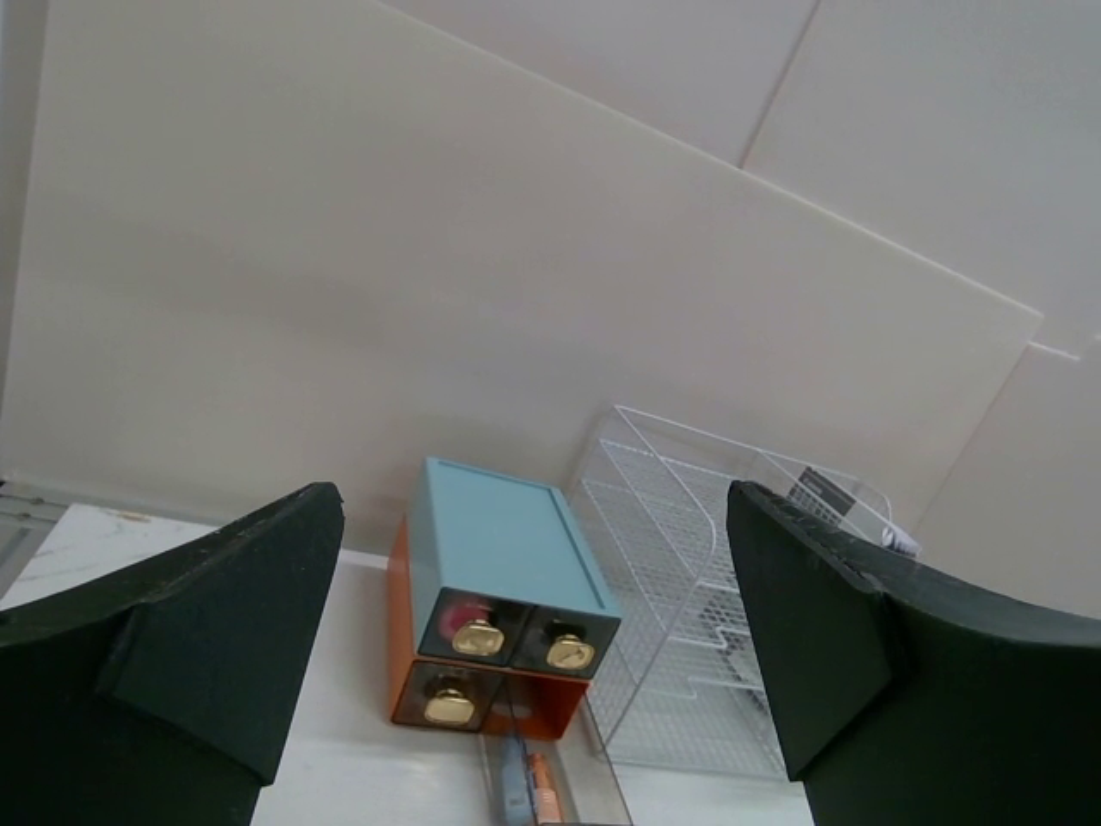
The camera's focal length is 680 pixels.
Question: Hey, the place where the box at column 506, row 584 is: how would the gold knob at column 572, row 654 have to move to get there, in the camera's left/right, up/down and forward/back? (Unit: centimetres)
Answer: 5.4 to the left, then 5.9 up, then 0.2 back

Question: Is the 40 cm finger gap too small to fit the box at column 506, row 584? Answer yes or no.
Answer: no

